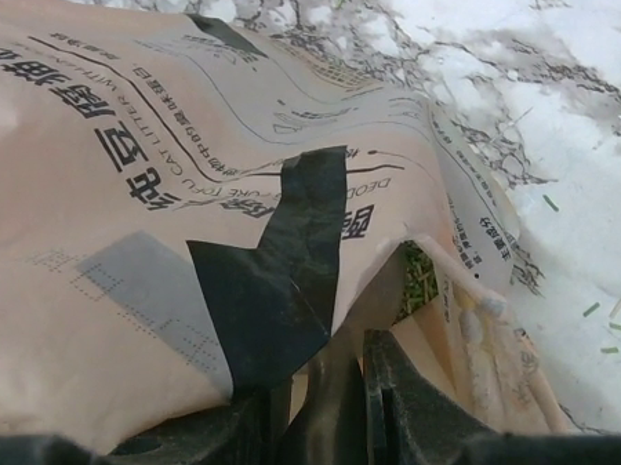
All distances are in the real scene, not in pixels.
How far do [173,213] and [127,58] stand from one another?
0.064 meters

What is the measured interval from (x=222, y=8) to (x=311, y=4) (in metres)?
0.060

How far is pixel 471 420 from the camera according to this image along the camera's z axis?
0.083 meters

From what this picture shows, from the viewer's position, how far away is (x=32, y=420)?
78mm

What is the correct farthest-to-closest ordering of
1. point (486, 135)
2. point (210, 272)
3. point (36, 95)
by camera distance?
point (486, 135)
point (36, 95)
point (210, 272)

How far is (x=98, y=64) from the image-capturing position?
0.155 meters

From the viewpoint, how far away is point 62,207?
0.386 feet

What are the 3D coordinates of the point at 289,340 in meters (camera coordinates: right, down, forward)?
(-0.004, 0.020, 0.100)

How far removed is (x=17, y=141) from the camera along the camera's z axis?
119 mm

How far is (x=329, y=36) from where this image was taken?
32.5 cm

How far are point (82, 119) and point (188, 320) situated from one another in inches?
2.53

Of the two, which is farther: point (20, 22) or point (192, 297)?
point (20, 22)

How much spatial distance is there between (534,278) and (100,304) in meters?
0.228

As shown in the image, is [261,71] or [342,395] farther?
[261,71]

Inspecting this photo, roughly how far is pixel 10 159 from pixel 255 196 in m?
0.053

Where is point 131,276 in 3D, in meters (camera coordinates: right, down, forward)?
(-0.032, 0.008, 0.101)

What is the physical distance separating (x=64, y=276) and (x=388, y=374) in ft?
0.203

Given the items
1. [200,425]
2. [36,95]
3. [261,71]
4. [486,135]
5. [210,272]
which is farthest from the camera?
[486,135]

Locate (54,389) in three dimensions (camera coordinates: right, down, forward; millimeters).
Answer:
(-38, 23, 81)

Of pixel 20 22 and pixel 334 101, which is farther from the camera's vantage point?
pixel 334 101

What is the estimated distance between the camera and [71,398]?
0.267 ft

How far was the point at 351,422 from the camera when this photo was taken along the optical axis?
11.0 cm

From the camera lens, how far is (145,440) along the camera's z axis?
7.7 cm
